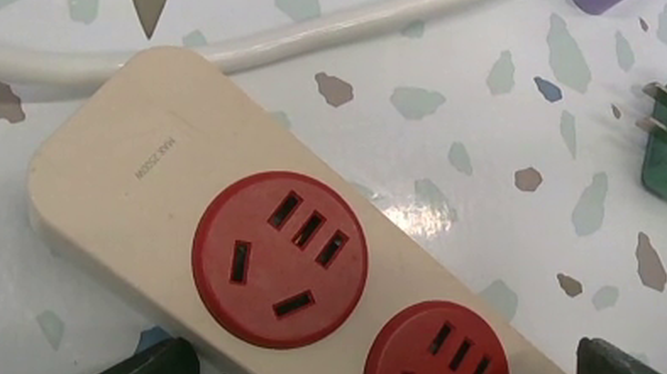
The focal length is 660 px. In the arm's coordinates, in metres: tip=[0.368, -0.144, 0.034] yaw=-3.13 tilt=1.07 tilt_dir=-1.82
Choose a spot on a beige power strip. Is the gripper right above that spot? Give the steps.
Beige power strip: at (126, 180)
Where the gripper would land: (384, 352)
Offset right in the image ≈ -0.056 m
Offset up in the image ≈ 0.032 m
Image right, in the arm's axes = (cos(yaw), sin(yaw)) = (cos(-3.13), sin(-3.13)) = (-1.000, -0.012)
Image up, in the arm's axes = (-sin(yaw), cos(yaw)) = (0.012, -1.000)
Move = offset right * image right + offset up * image up = -0.056 * (-1.000, -0.012) + 0.032 * (0.012, -1.000) = (0.056, -0.031) m
Goal = tip + move = (0.368, -0.144) + (0.056, -0.031) = (0.424, -0.175) m
Length of the move = sqrt(0.056^2 + (-0.031)^2) = 0.064 m
Lined up (within 0.02 m)? 0.064 >= 0.02, so no
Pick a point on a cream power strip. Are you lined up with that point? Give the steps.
Cream power strip: at (175, 188)
Where the gripper would land: (384, 352)
Offset right in the image ≈ -0.047 m
Offset up in the image ≈ 0.031 m
Image right, in the arm's axes = (cos(yaw), sin(yaw)) = (cos(-3.13), sin(-3.13)) = (-1.000, -0.012)
Image up, in the arm's axes = (-sin(yaw), cos(yaw)) = (0.012, -1.000)
Move = offset right * image right + offset up * image up = -0.047 * (-1.000, -0.012) + 0.031 * (0.012, -1.000) = (0.047, -0.030) m
Goal = tip + move = (0.368, -0.144) + (0.047, -0.030) = (0.415, -0.174) m
Length of the move = sqrt(0.047^2 + (-0.030)^2) = 0.056 m
Lined up (within 0.02 m)? 0.056 >= 0.02, so no
